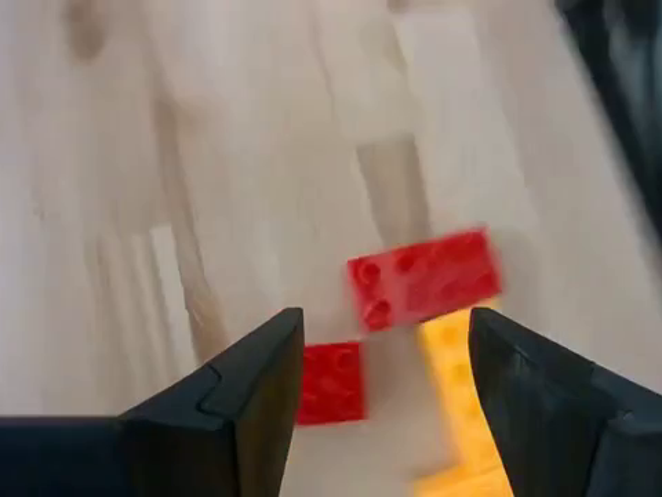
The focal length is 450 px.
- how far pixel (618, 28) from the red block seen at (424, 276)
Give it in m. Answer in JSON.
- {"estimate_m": 0.169}
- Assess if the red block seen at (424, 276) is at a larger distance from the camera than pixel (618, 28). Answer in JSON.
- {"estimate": false}
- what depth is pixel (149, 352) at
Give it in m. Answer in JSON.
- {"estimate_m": 0.199}
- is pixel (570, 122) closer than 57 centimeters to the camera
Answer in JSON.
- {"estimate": true}
